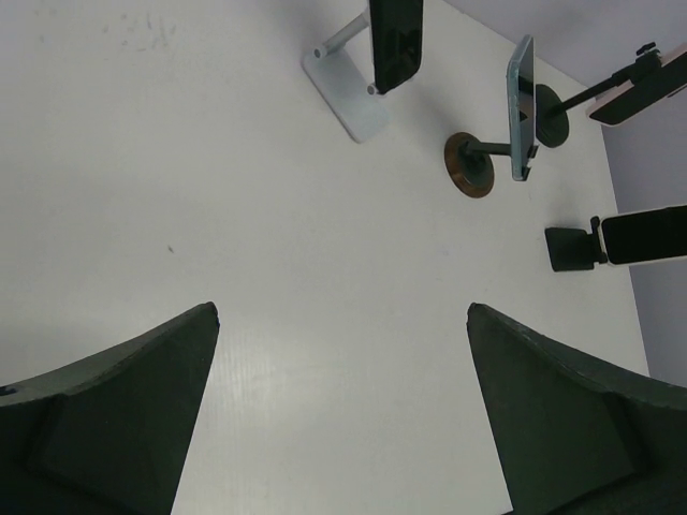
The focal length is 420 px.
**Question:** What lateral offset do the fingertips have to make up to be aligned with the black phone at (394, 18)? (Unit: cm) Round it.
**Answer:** right by 4cm

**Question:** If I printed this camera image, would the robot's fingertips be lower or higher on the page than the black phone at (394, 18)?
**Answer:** lower

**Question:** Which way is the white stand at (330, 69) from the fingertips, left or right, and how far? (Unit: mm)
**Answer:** left by 17mm

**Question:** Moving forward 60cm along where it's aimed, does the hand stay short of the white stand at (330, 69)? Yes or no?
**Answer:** no

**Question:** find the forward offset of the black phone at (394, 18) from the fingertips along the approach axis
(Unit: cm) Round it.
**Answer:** 32cm

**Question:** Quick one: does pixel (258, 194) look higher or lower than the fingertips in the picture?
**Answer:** higher

